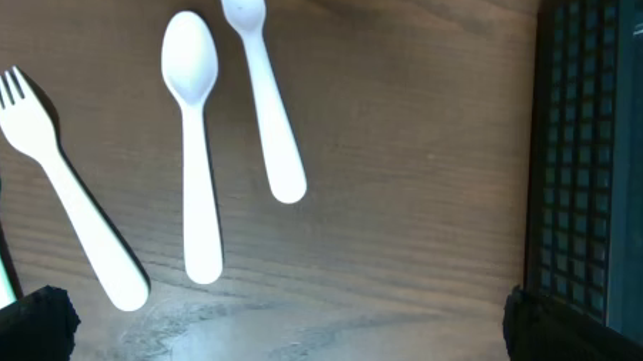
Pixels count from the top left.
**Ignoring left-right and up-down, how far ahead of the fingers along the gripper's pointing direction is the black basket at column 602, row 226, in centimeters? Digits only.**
11.5

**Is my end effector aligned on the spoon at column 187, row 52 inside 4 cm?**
No.

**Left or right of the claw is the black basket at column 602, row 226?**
right

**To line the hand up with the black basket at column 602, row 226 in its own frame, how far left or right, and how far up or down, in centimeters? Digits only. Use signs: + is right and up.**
(15.6, -6.0)

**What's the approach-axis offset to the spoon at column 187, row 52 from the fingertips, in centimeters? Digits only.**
20.1

